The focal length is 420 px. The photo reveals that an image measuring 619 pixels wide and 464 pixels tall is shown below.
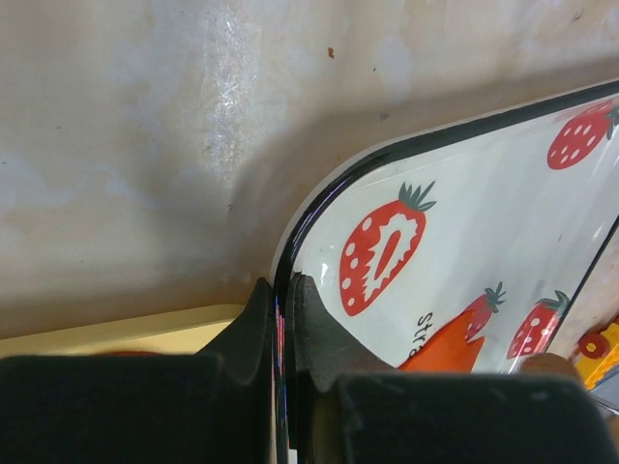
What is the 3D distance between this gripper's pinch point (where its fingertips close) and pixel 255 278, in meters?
0.017

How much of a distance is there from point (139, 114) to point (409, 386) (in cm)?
9.6

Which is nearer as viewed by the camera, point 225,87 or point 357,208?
point 225,87

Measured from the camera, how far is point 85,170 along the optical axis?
10.5cm

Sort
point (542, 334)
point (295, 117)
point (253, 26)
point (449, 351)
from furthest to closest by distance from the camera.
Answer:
point (542, 334)
point (449, 351)
point (295, 117)
point (253, 26)

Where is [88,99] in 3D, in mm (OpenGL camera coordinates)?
(-53, 32, -97)

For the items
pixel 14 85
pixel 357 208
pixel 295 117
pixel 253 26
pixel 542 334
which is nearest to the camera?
pixel 14 85

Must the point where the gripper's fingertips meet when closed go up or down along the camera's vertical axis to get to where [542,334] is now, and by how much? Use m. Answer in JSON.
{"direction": "down", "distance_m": 0.073}

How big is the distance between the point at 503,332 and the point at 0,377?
351 millimetres

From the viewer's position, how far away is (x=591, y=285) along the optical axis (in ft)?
1.321

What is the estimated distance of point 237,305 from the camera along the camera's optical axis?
0.510 feet

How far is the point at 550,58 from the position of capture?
0.603 ft

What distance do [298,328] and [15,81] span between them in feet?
0.279

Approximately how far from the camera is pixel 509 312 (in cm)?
31.3

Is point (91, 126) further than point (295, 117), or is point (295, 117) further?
point (295, 117)

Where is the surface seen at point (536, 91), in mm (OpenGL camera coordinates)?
(101, 63, -190)

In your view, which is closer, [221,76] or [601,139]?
[221,76]

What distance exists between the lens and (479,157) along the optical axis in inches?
7.30

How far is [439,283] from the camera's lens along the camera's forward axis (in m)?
0.229

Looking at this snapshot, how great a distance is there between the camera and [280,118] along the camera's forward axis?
12.8cm

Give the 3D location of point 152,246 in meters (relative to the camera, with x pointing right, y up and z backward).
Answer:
(-0.049, -0.004, -0.128)

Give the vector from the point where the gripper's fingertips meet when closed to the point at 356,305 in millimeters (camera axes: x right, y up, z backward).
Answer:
(29, -15, -44)

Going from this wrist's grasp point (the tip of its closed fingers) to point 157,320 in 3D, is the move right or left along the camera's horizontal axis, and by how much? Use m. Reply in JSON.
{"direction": "left", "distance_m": 0.044}

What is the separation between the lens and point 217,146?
12.2cm

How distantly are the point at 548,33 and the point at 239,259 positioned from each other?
0.507 feet

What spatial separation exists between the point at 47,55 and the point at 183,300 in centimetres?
8.7

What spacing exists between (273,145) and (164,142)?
0.112ft
